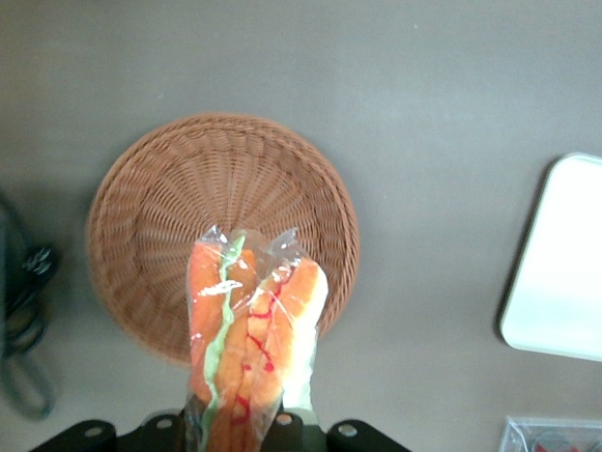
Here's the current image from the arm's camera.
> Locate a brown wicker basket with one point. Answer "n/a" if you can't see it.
168,216
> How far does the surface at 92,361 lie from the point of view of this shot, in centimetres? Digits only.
49.8
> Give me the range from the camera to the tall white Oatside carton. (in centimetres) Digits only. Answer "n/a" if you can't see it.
n/a
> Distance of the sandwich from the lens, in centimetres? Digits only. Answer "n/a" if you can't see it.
14.3
